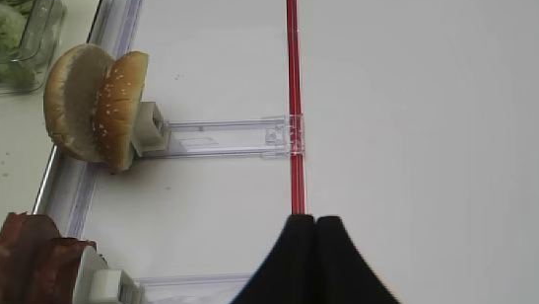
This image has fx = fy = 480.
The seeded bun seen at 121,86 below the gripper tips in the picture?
no
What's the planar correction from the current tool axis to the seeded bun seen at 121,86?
left: 132 mm, down: 26 mm
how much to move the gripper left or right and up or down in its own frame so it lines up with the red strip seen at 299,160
left: 12 mm, down: 102 mm
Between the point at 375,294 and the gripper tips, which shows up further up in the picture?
the gripper tips
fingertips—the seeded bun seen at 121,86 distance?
~257 mm
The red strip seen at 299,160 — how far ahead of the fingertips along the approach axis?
~258 mm
